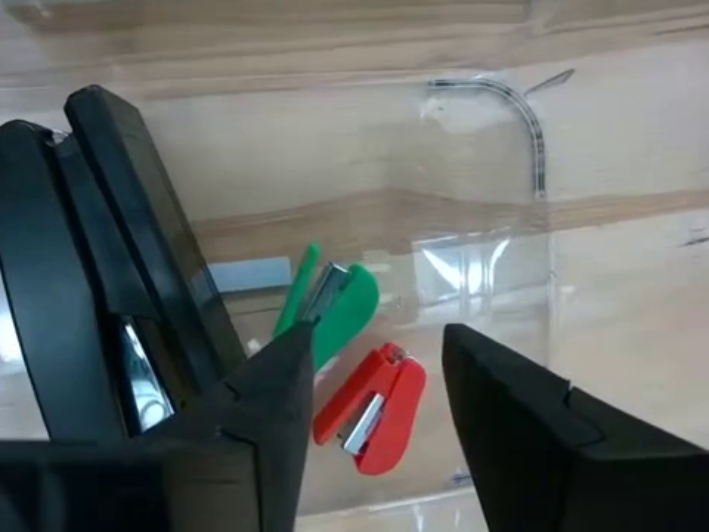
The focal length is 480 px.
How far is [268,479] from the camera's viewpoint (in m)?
0.064

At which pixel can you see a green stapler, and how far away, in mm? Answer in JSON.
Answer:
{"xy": [341, 302], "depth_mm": 141}

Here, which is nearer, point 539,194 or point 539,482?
point 539,482

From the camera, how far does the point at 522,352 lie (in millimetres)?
178

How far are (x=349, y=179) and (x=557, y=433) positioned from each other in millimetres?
111

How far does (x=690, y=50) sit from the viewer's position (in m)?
0.176

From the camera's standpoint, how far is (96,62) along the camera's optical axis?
139 millimetres

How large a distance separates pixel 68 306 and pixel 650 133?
0.650 ft

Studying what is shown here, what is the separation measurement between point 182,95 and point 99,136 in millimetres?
42

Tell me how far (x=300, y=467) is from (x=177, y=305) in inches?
2.11

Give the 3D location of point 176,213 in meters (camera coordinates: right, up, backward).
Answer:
(-0.051, 0.015, -0.136)

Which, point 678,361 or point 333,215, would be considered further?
point 678,361

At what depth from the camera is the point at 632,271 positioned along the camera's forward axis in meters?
0.184

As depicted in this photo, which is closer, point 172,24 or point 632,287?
point 172,24

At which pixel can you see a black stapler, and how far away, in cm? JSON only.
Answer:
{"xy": [114, 251], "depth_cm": 11.6}

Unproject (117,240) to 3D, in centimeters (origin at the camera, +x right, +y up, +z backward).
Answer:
(-5.8, 0.6, -11.5)

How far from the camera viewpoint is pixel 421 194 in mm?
163

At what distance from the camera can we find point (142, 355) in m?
0.125

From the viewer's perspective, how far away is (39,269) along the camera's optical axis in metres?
0.113

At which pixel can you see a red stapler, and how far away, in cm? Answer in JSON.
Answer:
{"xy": [371, 407], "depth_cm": 15.0}
